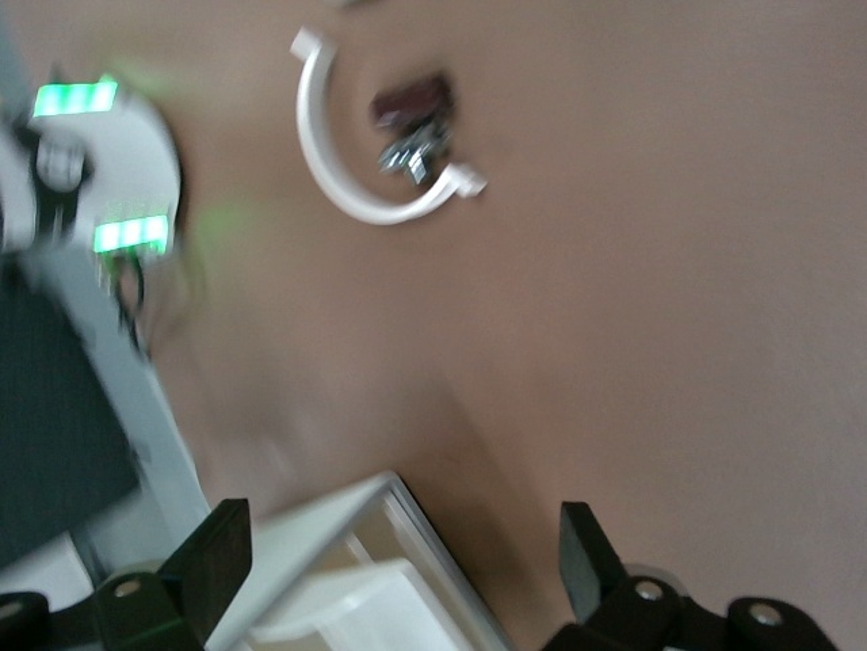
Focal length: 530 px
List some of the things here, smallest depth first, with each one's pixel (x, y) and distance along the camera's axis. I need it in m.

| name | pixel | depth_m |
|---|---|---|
| dark red metallic object | [403, 107] | 0.393 |
| white curved plastic part | [317, 54] | 0.423 |

